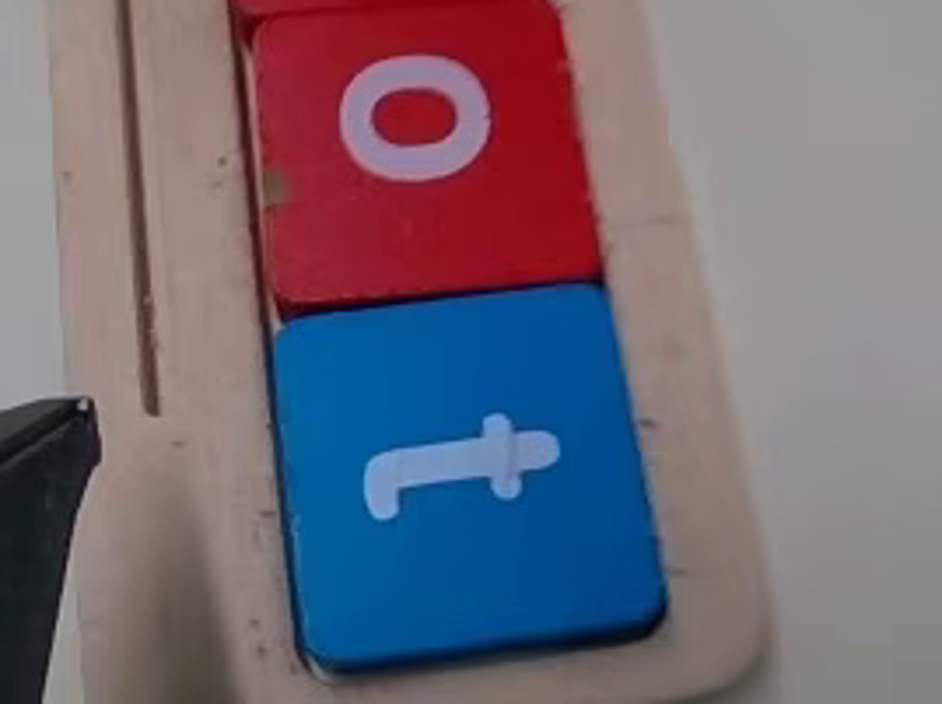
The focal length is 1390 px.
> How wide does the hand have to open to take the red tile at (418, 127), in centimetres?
approximately 2.9 cm
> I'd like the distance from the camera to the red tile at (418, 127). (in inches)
approximately 5.1 in
